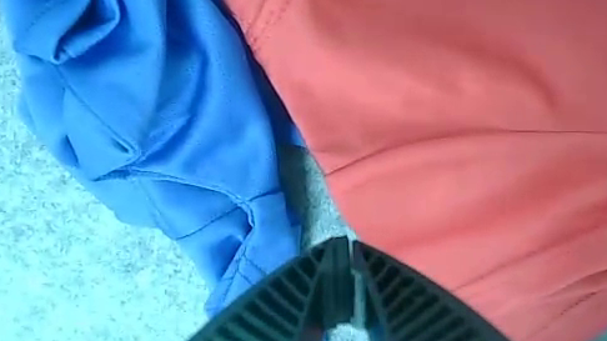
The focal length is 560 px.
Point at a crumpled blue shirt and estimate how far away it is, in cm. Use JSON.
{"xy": [138, 68], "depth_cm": 16.4}
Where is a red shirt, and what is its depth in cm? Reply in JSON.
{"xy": [511, 80], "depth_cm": 20.4}
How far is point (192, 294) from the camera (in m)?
0.250
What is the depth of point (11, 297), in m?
0.255
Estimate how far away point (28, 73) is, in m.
0.181
